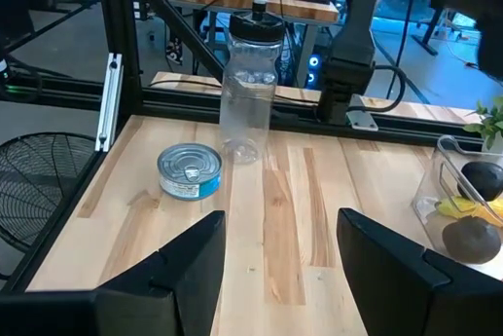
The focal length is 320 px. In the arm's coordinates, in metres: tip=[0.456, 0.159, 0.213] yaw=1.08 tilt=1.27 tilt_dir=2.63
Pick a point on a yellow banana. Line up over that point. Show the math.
Yellow banana: at (493, 214)
Spot straight below the gripper: below the image
Error right in the image ≈ 0.251 m
Error up in the image ≈ 0.163 m
Image right, in the arm's axes = (cos(yaw), sin(yaw)) = (cos(1.08), sin(1.08)) = (0.471, 0.882)
Image up, in the arm's axes = (-sin(yaw), cos(yaw)) = (-0.882, 0.471)
Move = error right × image right + error up × image up = 0.251 × (0.471, 0.882) + 0.163 × (-0.882, 0.471) = (-0.026, 0.298) m
Goal = tip + move = (0.456, 0.159) + (-0.026, 0.298) = (0.430, 0.457) m
Distance to move = √((-0.026)² + 0.298²) = 0.299 m
Lined up already (within 0.02 m)? 0.299 ≥ 0.02, so no
